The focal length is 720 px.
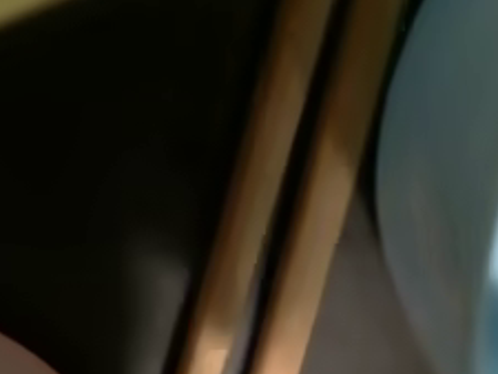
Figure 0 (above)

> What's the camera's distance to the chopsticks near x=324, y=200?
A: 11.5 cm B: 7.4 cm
A
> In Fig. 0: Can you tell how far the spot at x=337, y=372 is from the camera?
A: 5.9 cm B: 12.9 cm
B
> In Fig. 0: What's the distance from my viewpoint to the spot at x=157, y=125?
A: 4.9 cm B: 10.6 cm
B
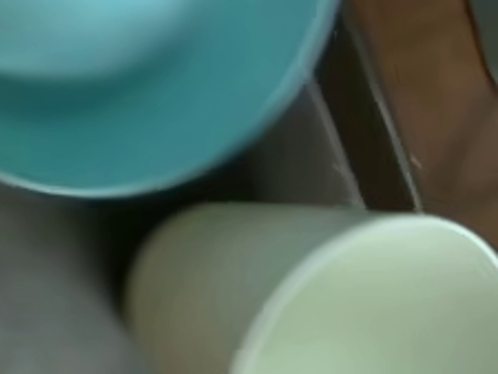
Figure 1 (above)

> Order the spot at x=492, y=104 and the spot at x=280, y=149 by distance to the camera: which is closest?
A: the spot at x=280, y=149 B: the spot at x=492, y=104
A
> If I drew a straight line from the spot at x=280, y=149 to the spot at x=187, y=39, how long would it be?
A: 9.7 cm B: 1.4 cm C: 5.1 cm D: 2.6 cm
C
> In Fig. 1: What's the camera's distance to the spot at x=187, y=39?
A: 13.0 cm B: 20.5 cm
B
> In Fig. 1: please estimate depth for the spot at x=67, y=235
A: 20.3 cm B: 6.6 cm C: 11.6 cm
A
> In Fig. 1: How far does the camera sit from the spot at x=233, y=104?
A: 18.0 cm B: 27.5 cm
A
